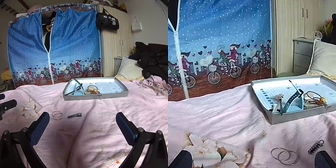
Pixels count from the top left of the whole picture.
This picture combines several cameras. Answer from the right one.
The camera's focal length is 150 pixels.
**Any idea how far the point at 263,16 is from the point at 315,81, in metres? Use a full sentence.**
The vector from the point at 263,16 to the point at 315,81 has a length of 0.748 m.

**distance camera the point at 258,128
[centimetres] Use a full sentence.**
In this image, the depth of the point at 258,128 is roughly 34.6 cm.

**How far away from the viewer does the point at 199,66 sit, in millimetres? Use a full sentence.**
From the lens, the point at 199,66 is about 981 mm away.

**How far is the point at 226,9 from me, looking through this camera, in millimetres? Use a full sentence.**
The camera is separated from the point at 226,9 by 951 mm.

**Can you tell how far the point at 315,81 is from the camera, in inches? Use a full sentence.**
The estimated depth of the point at 315,81 from the camera is 25.4 in.

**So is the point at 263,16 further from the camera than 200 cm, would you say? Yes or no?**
No

